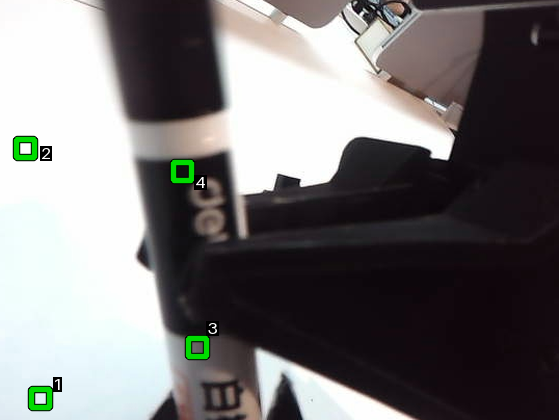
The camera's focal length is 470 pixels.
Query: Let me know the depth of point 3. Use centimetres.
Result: ~7.1 centimeters
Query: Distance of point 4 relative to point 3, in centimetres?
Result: ~2.8 centimeters
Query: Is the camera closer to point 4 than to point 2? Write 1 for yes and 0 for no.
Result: 1
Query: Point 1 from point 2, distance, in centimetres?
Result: ~13.2 centimeters
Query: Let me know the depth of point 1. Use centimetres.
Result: ~18.3 centimeters
